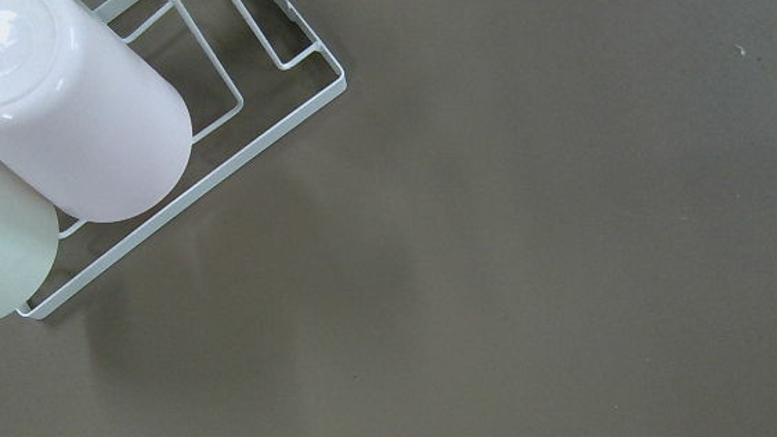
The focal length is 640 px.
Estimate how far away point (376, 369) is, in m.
0.352
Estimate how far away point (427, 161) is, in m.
0.367
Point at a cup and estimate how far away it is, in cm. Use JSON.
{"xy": [28, 71], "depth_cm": 21.1}
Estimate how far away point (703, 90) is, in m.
0.362
